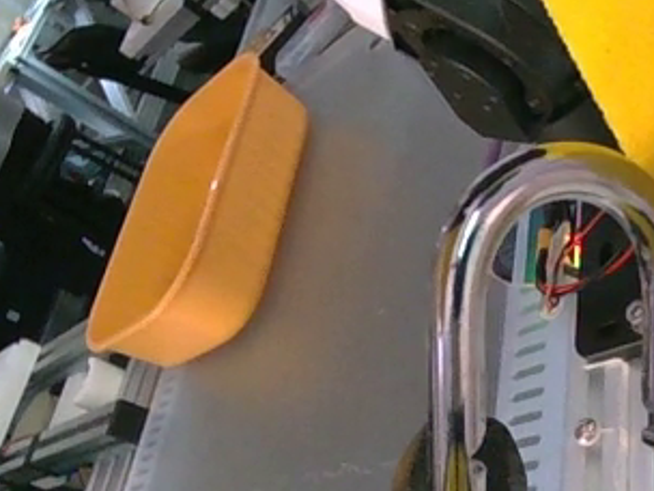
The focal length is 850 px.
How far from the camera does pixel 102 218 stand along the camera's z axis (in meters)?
3.255

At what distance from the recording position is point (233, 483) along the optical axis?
1.698 feet

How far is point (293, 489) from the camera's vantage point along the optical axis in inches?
18.10

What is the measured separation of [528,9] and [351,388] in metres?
0.254

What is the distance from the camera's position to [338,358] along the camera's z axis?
0.490 metres

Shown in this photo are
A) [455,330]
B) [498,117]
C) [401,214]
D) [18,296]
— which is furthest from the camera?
[18,296]

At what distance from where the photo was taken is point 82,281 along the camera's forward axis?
10.858 ft

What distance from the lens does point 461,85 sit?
0.983ft

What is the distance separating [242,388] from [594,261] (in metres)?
0.295

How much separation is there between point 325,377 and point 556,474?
0.196m

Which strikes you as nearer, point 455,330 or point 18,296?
point 455,330

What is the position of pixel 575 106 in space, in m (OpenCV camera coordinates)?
(0.090, -0.050, 0.300)

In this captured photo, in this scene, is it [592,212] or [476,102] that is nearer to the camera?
[476,102]

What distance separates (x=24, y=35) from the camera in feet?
11.741

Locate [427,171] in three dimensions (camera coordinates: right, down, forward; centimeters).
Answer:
(6.1, -4.5, 51.3)

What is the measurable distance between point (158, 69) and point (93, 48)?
10.2cm

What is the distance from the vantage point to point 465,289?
7.1 centimetres

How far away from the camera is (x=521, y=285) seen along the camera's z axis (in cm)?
39.2

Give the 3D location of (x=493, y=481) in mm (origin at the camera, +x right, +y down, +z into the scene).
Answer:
(15, 21, 74)

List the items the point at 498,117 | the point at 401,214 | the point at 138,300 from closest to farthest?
the point at 498,117 → the point at 401,214 → the point at 138,300

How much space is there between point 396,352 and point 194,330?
196 mm

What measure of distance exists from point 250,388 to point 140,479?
140 millimetres

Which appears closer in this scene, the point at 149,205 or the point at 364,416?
the point at 364,416
